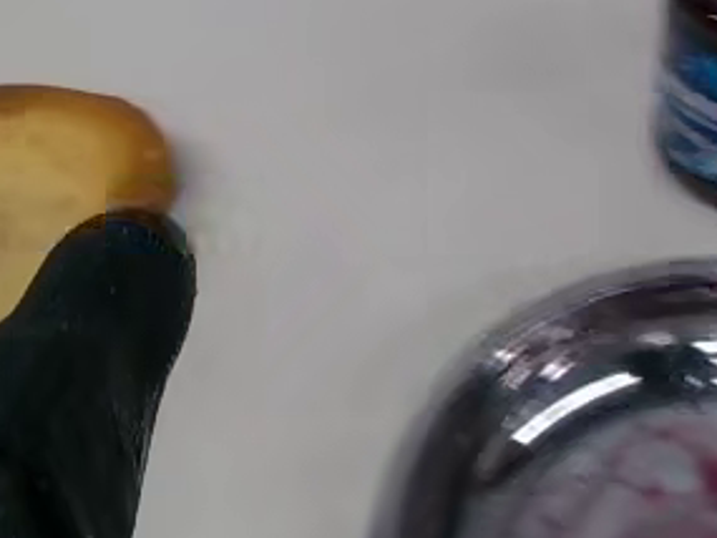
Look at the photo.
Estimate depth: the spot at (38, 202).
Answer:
27.6 centimeters
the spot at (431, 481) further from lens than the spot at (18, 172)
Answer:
No
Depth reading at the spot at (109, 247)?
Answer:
9.5 centimeters
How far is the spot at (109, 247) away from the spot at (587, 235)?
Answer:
18.5 centimeters
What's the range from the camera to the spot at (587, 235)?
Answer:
26.0 centimeters
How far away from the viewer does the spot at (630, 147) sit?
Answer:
27.7 centimeters
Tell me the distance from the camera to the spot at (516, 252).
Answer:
26.1 centimeters
